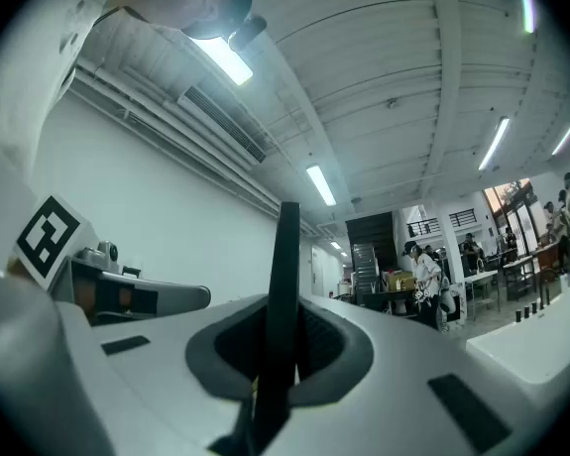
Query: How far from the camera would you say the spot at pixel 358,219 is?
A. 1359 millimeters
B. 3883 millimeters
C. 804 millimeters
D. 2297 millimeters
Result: B. 3883 millimeters
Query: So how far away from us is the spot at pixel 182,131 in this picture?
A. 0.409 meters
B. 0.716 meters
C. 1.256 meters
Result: C. 1.256 meters
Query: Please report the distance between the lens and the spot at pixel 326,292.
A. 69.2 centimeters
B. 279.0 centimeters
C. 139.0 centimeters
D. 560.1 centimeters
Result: D. 560.1 centimeters
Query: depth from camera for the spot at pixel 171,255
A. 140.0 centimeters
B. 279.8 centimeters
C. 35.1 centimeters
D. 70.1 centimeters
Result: A. 140.0 centimeters
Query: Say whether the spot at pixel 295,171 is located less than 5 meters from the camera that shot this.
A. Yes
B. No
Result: A. Yes
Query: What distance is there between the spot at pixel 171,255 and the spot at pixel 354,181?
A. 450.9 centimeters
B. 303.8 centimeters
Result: B. 303.8 centimeters
